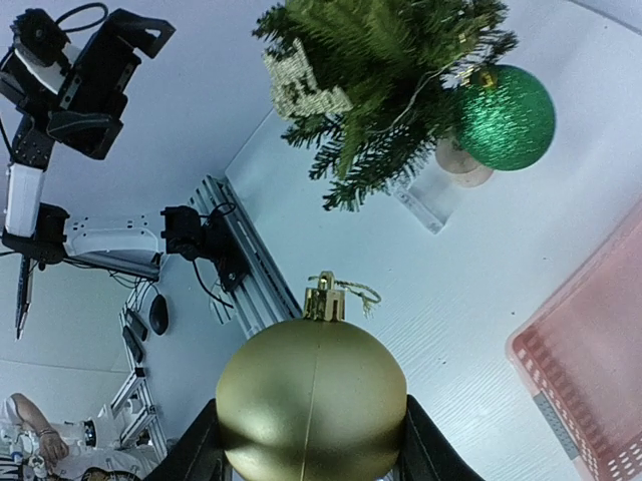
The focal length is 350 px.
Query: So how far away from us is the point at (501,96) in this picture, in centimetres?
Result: ~17.9 centimetres
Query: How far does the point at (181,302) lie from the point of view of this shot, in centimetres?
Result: ~78.1 centimetres
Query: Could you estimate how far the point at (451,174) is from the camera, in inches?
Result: ~16.1 inches
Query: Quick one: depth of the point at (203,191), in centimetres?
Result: ~80.7 centimetres
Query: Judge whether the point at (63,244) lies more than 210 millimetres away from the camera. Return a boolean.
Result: True
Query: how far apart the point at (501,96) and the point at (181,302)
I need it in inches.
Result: ~30.7 inches
